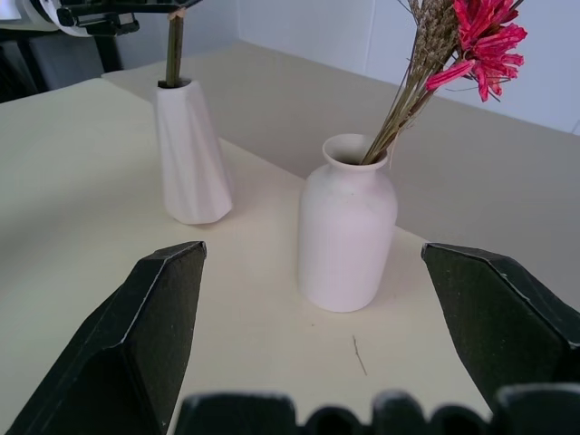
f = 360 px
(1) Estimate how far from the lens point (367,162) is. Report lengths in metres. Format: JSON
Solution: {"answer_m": 0.248}
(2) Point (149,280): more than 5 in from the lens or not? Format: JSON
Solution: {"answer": false}
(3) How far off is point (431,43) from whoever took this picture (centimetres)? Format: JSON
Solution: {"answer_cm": 19.3}
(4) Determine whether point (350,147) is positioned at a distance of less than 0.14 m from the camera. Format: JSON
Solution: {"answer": false}
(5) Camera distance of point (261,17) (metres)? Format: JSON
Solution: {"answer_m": 0.866}
